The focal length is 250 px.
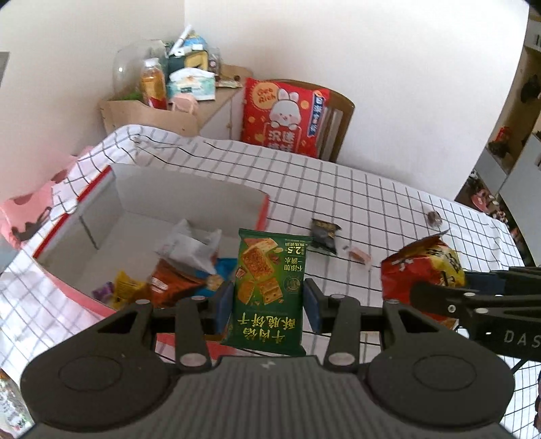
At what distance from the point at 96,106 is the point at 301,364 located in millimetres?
837

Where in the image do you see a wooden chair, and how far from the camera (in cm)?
(342, 118), 100.6 cm

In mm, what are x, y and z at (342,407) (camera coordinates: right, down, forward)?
(16, 39, 42)

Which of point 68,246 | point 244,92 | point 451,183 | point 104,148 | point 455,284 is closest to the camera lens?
point 455,284

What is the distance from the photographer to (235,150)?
1.965 ft

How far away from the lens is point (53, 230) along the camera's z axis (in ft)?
0.825

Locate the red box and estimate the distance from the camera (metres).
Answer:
(189, 203), 0.386 metres

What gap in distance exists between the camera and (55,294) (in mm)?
292

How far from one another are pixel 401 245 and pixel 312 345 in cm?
27.1

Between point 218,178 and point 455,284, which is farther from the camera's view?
point 218,178

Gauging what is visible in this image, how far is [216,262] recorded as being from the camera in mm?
342

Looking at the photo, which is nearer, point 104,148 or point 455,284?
point 455,284

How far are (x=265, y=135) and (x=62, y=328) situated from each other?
985 millimetres

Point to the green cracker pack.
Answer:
(271,287)

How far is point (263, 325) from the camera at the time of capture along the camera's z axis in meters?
0.134

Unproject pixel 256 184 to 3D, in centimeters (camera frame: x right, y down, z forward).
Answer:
(-2.4, -8.3, 51.7)

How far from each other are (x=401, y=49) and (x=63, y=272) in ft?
4.273

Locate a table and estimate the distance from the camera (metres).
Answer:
(389, 203), 0.526 metres

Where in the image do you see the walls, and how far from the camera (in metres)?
[389, 68], 0.856 metres

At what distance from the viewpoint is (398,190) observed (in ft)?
1.846

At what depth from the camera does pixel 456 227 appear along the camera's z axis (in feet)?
1.644

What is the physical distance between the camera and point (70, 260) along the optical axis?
0.295m

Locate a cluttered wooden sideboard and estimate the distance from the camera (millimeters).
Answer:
[189,111], 653 millimeters
